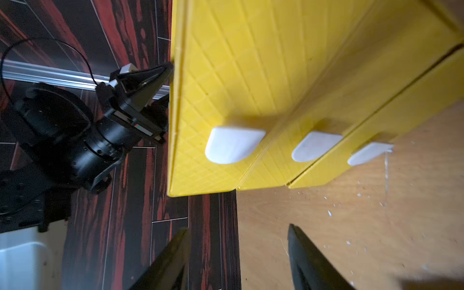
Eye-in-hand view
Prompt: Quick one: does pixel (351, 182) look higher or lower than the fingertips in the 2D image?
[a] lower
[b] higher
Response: b

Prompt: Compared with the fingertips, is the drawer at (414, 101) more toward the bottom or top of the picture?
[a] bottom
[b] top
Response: b

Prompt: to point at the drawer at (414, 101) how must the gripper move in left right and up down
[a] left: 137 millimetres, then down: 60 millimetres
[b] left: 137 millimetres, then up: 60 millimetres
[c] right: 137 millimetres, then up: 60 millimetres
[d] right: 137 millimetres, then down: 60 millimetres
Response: c

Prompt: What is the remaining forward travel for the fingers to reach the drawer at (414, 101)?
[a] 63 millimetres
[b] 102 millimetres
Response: a

